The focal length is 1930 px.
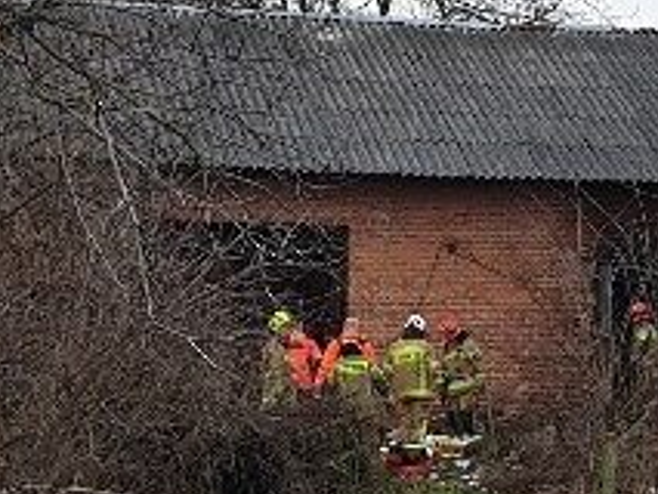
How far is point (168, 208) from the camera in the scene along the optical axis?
36.4 ft

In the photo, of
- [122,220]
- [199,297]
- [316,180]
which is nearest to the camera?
[122,220]

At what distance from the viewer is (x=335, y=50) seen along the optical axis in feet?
76.8

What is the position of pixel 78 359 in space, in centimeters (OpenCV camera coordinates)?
(-113, 52, 910)

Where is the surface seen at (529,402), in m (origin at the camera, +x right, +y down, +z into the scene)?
(2.12, 1.66, 20.48)

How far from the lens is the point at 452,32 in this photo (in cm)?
2418

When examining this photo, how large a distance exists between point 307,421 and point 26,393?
2535mm

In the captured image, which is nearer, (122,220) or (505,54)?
(122,220)

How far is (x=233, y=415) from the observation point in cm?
1062

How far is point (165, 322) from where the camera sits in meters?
8.35

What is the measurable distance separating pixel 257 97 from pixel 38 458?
44.1 feet

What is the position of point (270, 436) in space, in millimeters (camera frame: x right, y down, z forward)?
(-320, 1055, 10848)

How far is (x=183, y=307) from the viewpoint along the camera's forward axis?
1005 cm

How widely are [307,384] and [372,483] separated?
1786 millimetres

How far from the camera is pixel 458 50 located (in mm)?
23642

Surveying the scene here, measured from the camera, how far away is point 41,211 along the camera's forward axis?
9365mm

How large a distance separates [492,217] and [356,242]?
5.06 ft

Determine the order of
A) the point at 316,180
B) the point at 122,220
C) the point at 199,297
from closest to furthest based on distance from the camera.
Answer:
the point at 122,220 → the point at 199,297 → the point at 316,180

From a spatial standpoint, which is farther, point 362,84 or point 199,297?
point 362,84

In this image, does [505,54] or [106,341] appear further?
[505,54]

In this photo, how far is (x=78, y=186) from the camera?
29.0 ft

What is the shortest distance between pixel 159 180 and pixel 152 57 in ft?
3.62

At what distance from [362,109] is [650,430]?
8132mm
